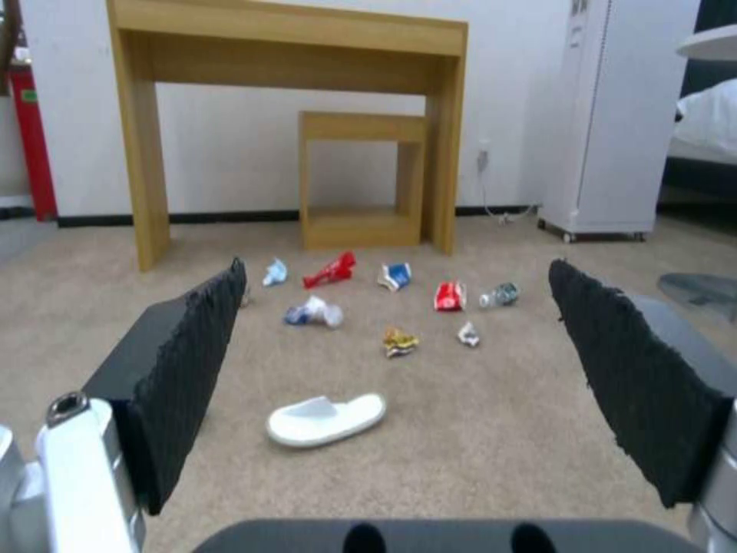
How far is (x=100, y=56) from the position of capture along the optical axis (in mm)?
1773

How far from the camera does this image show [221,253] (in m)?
1.674

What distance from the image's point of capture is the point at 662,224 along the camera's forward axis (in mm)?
2477

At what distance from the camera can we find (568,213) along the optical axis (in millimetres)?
1995

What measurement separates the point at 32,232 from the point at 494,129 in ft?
8.498

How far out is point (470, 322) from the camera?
1135mm

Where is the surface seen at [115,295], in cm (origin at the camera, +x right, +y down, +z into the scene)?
(-89.6, 5.8, 128.2)

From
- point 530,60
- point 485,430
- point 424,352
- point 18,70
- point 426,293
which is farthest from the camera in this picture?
point 530,60

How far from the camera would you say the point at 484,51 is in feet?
7.268

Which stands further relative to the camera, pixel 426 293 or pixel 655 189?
pixel 655 189

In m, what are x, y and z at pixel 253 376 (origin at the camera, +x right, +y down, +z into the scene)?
(-0.297, 0.197, 0.936)

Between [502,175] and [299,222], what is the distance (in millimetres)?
1341

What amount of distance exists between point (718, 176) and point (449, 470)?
2.748 m

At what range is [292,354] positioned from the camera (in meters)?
1.020

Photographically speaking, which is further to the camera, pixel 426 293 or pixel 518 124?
pixel 518 124

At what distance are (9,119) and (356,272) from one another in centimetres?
194.2

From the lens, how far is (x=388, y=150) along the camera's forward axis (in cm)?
221.0

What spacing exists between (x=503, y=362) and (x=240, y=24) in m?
1.281

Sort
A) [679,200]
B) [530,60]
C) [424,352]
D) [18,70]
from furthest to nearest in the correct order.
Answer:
[679,200], [530,60], [18,70], [424,352]

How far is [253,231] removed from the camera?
1983 millimetres

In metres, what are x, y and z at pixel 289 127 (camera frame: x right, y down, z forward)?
(-0.456, -0.615, 2.066)

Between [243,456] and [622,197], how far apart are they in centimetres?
212.3

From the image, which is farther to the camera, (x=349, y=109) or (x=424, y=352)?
(x=349, y=109)
